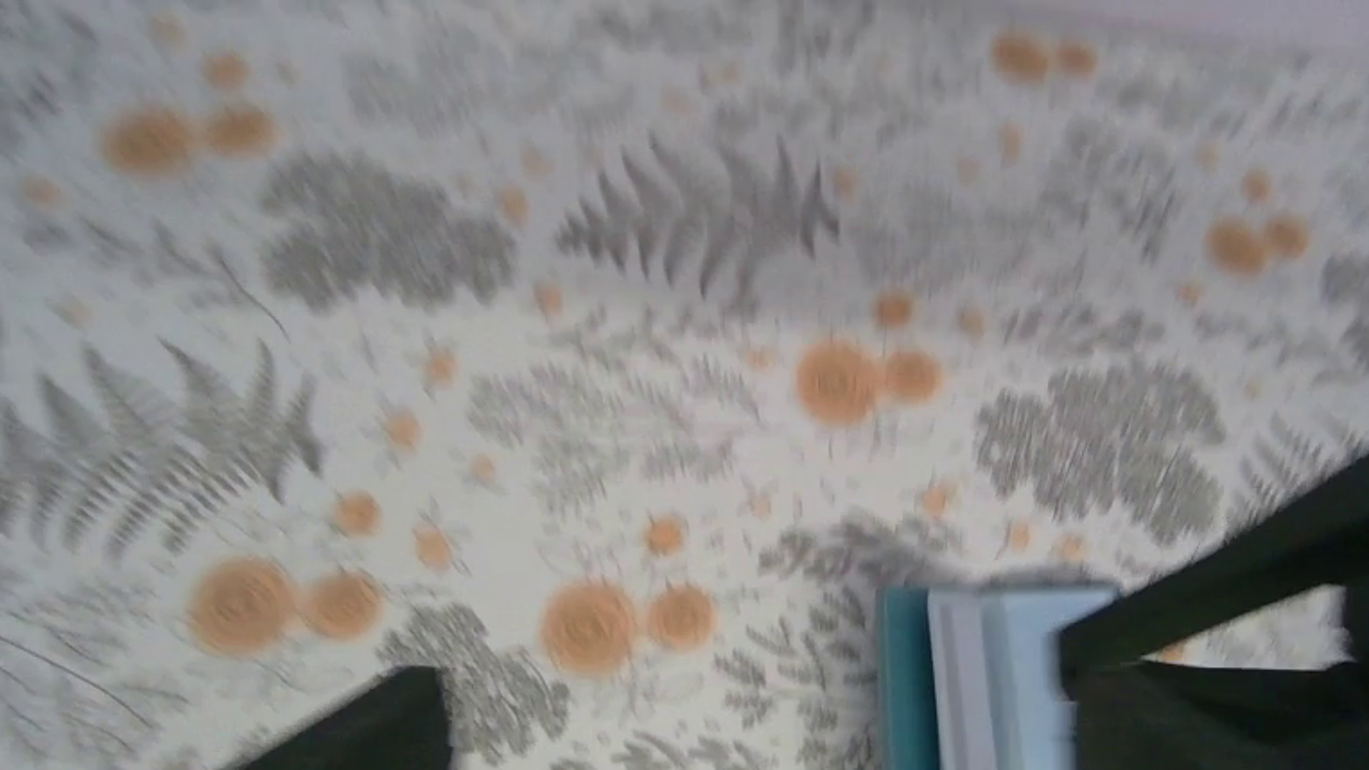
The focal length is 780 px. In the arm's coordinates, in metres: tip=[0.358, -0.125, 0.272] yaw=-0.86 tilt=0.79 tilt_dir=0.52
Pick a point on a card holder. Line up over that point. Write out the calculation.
Card holder: pixel (982, 709)
Going straight down, the gripper lands at: (654, 701)
Offset right in the image ≈ 0.144 m
Offset up in the image ≈ -0.005 m
Image right, in the arm's axes = (cos(yaw), sin(yaw)) = (cos(-0.86), sin(-0.86)) = (0.652, -0.758)
Image up, in the arm's axes = (-sin(yaw), cos(yaw)) = (0.758, 0.652)
Move = offset right × image right + offset up × image up = 0.144 × (0.652, -0.758) + (-0.005) × (0.758, 0.652) = (0.090, -0.112) m
Goal = tip + move = (0.358, -0.125) + (0.090, -0.112) = (0.448, -0.237) m
Length of the move = √(0.090² + (-0.112)²) = 0.144 m
Already lined up (within 0.02 m)? 0.144 ≥ 0.02, so no
